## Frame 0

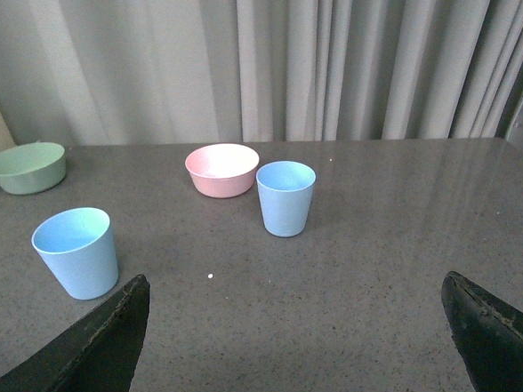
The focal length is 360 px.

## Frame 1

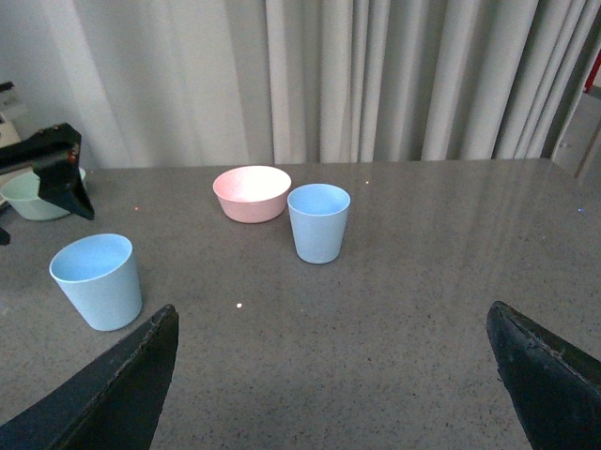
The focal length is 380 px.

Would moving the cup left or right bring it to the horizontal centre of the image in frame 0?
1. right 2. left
1

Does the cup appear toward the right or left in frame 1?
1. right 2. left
2

